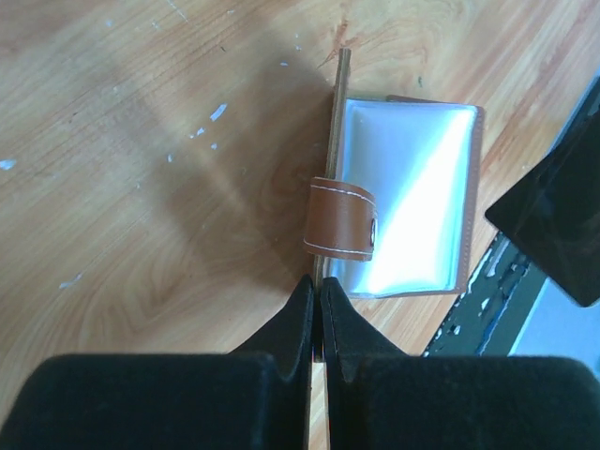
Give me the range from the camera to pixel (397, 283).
202 mm
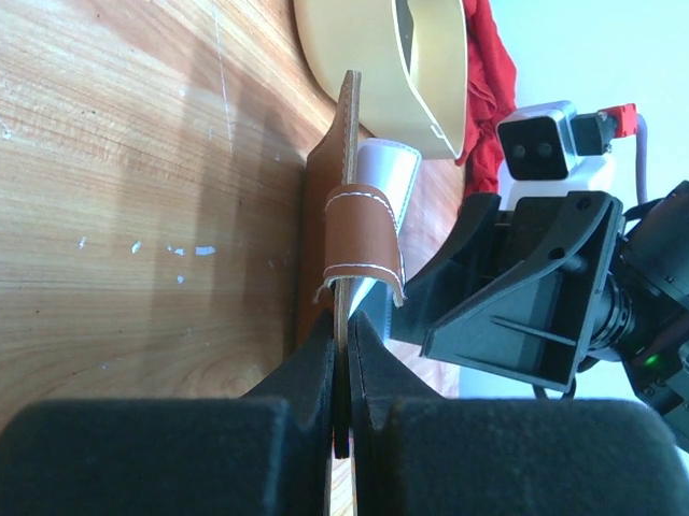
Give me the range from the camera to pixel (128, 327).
113 mm
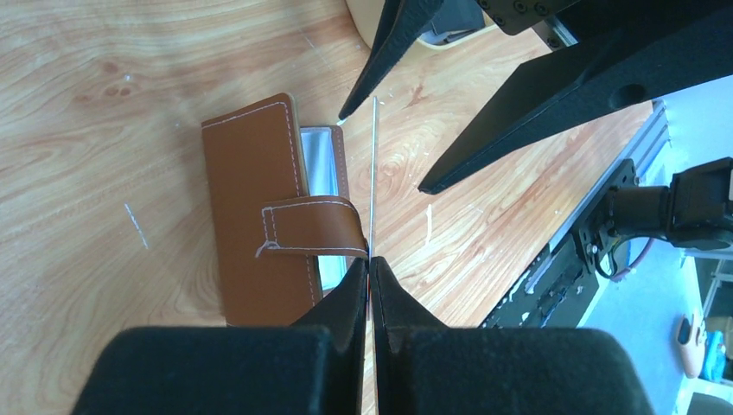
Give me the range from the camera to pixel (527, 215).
383 mm
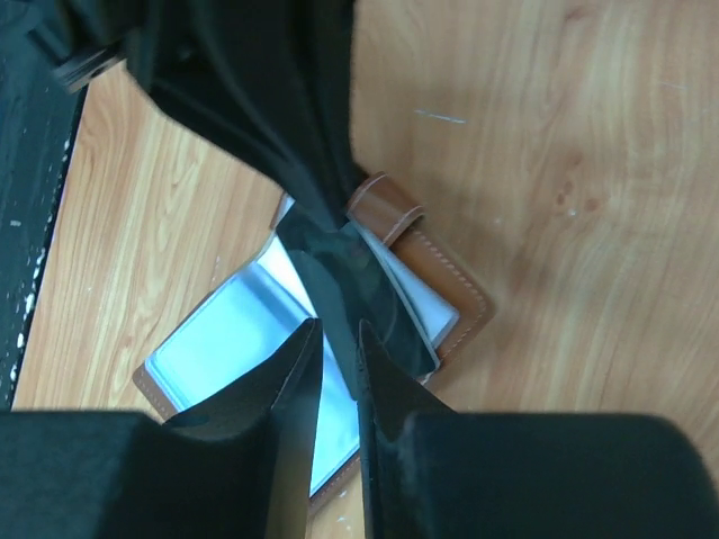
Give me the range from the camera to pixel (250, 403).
82 mm
